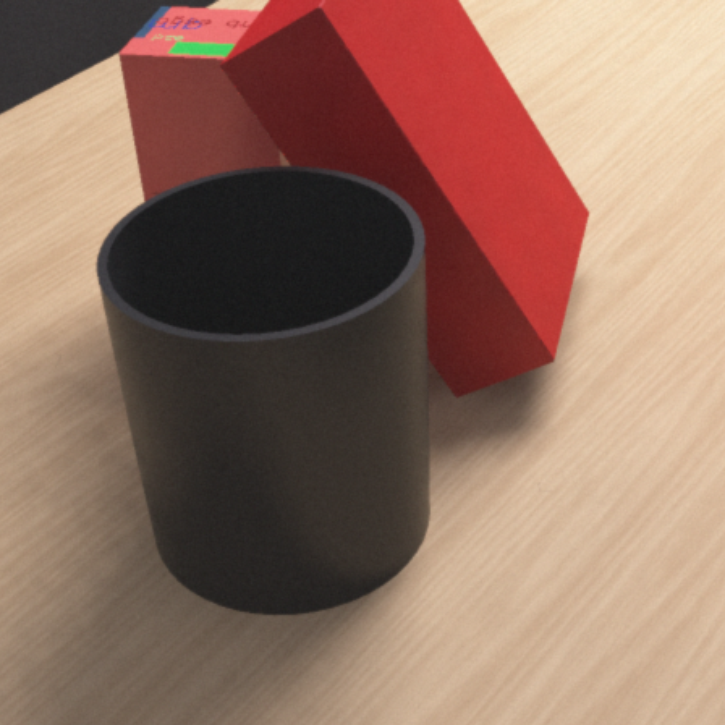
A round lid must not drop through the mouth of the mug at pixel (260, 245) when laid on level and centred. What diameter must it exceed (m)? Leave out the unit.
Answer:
0.09
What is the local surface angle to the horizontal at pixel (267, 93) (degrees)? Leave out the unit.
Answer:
90
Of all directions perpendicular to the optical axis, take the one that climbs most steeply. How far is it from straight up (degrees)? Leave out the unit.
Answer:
36
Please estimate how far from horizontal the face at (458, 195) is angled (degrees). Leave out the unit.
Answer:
59
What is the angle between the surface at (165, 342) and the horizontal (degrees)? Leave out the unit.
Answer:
89
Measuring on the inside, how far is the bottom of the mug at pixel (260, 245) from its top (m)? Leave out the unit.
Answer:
0.10
